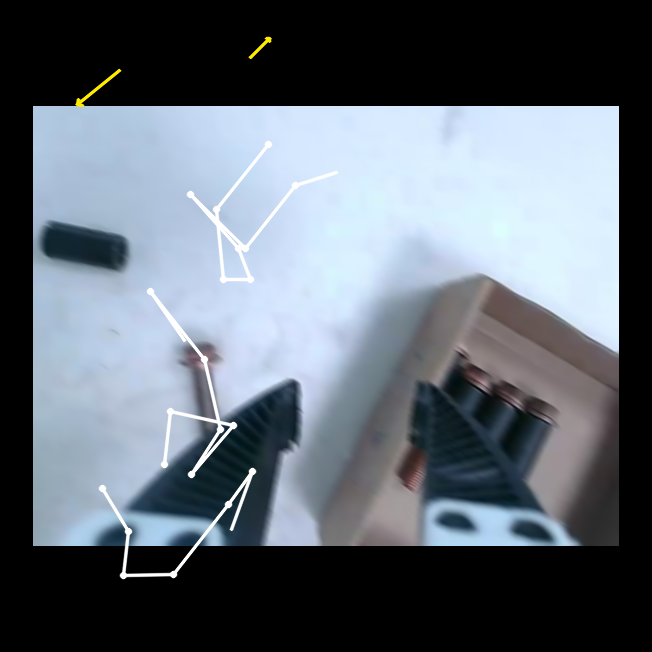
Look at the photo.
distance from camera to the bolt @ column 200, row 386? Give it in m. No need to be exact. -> 0.21m.
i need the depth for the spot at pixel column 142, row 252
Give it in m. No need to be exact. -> 0.22m.
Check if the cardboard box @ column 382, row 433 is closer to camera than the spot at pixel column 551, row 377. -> Yep.
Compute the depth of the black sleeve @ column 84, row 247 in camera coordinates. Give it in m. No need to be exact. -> 0.20m.
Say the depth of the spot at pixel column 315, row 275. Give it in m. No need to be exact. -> 0.23m.
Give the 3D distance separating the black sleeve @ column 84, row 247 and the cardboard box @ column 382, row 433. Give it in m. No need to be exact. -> 0.17m.
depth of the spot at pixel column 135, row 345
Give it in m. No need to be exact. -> 0.22m.
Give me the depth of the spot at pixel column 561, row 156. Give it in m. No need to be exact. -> 0.24m.
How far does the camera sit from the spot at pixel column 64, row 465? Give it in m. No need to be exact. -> 0.22m.
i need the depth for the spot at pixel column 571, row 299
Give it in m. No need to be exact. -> 0.24m.
